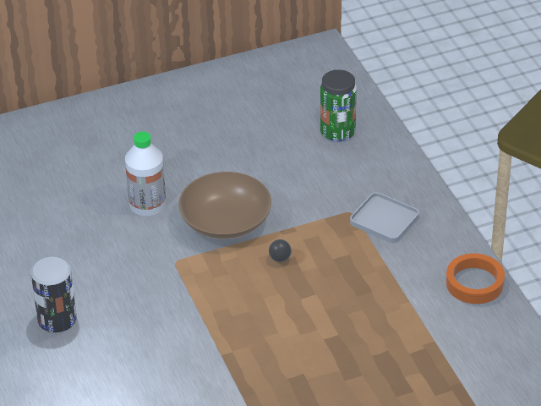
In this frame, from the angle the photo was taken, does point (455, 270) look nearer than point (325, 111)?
Yes

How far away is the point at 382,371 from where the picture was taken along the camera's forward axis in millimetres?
3051

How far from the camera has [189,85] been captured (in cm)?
361.1

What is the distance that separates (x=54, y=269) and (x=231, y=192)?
1.409 ft

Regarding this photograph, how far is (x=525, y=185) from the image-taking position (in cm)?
466.6

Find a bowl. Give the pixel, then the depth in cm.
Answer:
(225, 205), 335.0 cm

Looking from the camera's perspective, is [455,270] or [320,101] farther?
[320,101]

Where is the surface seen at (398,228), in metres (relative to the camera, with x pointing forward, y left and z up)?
(3.298, -0.227, -0.046)

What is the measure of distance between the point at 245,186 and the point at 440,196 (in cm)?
35.3

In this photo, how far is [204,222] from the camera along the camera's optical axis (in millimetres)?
3317

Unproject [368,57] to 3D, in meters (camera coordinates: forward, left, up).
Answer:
(5.058, -0.268, 0.394)

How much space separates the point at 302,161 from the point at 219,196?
18.4cm

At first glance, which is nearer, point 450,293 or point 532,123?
point 450,293

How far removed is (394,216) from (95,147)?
0.586 meters

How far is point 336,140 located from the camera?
3472 mm

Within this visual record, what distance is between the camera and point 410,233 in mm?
3293

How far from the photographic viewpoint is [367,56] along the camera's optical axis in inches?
199.36

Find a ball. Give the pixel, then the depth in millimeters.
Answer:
(280, 250), 3217 millimeters

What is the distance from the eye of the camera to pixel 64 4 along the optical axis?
345.0 cm
